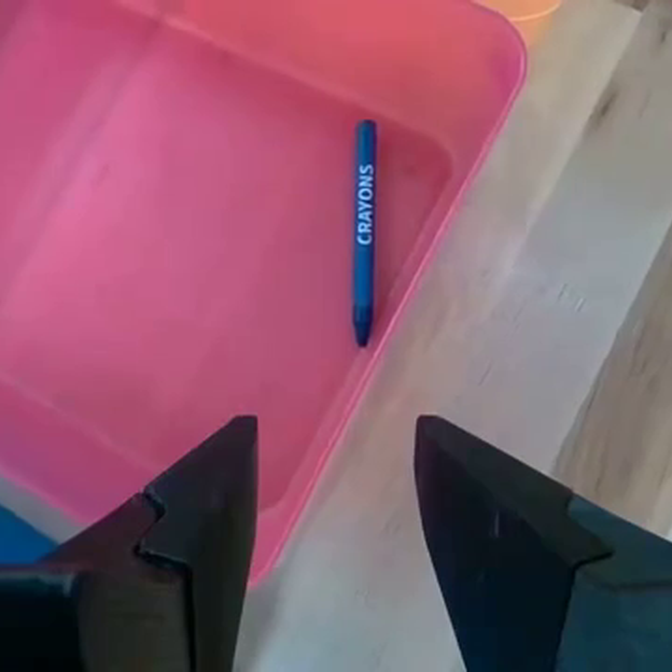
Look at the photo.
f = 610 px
Operator: To reach the blue crayon, which way would the pink bin at pixel (x=53, y=254) need to slide across the image, right or left?
Robot: Right
Operator: Would the gripper's fingertips be short of the blue crayon after a 30cm push forward? Answer yes or no.
Robot: No
Operator: Suppose the gripper extends 10cm forward. Do the fingertips end up beyond the point level with the pink bin at pixel (x=53, y=254)? Answer yes or no.
Robot: No
Operator: Avoiding the blue crayon: gripper up or down in frame?
Robot: Down
